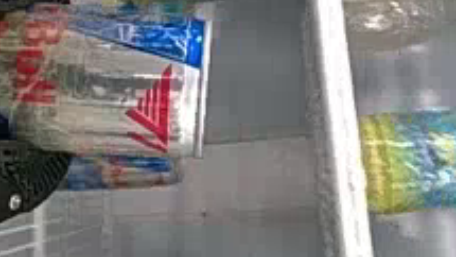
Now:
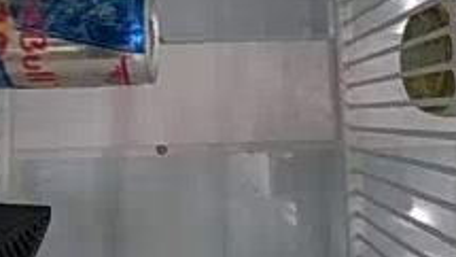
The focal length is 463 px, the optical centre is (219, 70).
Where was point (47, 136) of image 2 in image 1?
[133, 208]
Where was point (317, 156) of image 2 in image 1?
[309, 217]
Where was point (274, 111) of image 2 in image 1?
[276, 187]
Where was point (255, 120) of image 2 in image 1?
[263, 193]
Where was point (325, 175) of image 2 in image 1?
[316, 230]
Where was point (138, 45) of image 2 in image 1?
[165, 167]
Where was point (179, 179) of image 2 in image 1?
[216, 234]
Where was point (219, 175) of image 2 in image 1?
[242, 231]
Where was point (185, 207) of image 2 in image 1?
[221, 253]
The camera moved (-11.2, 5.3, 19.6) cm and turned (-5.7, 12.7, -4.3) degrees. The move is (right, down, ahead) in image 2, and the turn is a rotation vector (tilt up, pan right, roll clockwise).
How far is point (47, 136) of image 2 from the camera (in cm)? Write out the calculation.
Match in image 1: (133, 208)
Lens distortion: small
Without the rotation = (133, 208) rotated by (5.7, -12.7, 4.3) degrees = (15, 156)
Parallax in x = 15 - 47 = -32 px
Pixels from centre = 15 - 219 = -204 px
Depth = (focal length × move right - pixels from centre × move ahead) / parallax = (463 × (-11.2) - (-204) × 19.6) / (-32) = (-5185.6 - (-3998.4)) / (-32) = -1187.2 / (-32) = 37.1 cm
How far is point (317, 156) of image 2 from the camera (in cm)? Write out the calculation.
Match in image 1: (309, 217)
Lens distortion: small
Without the rotation = (309, 217) rotated by (5.7, -12.7, 4.3) degrees = (195, 168)
Parallax in x = 195 - 317 = -122 px
Pixels from centre = 195 - 219 = -24 px
Depth = (focal length × move right - pixels from centre × move ahead) / parallax = (463 × (-11.2) - (-24) × 19.6) / (-122) = (-5185.6 - (-470.4)) / (-122) = -4715.2 / (-122) = 38.6 cm
